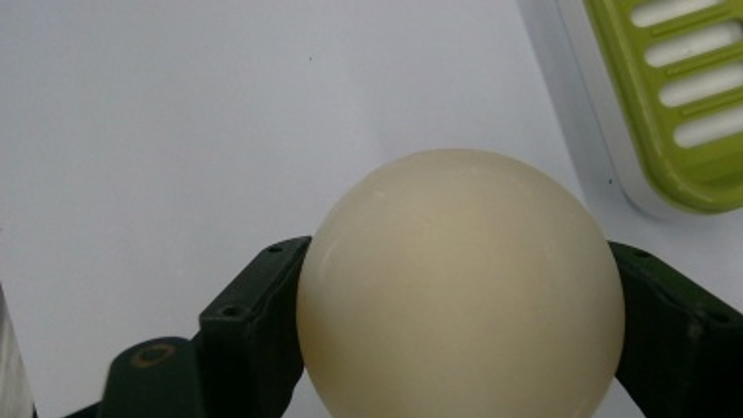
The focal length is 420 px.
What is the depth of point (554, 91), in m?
0.176
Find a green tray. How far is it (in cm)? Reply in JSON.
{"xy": [716, 171], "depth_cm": 16.0}
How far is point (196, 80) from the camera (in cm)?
18.5
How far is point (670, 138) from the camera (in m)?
0.166
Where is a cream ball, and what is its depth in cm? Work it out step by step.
Pixel: (459, 310)
Opposite edges: (298, 307), (622, 307)
Size in pixels = 622 - 298 = 324 px
Real size ~ 5.9 cm
Depth = focal length * real size / size in pixels = 420 * 5.9 / 324 = 7.6 cm
